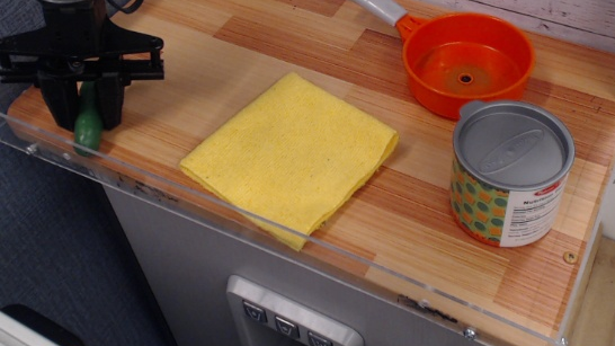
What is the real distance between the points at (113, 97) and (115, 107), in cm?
1.0
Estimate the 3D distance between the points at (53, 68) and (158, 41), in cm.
6.8
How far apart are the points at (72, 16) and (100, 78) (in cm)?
4.8
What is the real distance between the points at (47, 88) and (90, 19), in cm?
6.0
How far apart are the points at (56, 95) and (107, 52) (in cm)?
4.6
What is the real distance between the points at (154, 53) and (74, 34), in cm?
5.1
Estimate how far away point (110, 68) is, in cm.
44.3
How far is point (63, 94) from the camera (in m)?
0.448
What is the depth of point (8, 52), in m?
0.423
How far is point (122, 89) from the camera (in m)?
0.449
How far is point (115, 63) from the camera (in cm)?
44.5
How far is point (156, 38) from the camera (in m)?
0.449
